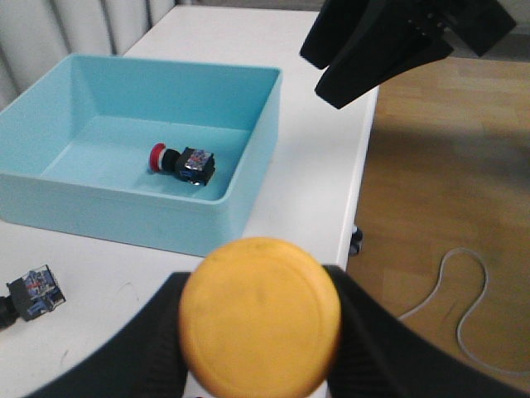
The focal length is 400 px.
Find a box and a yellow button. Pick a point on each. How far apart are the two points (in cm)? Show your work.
Box: at (79, 134), depth ≈ 59.8 cm
Yellow button: at (260, 307), depth ≈ 8.8 cm
Gap across the image ≈ 28.6 cm
Depth gap = 59.8 - 8.8 = 51.0 cm
Total distance = √(gap across the image² + depth gap²) = √(28.6² + 51.0²) = 58.5 cm
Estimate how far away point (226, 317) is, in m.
0.087
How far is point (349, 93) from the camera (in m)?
0.240
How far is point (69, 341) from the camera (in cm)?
37.9
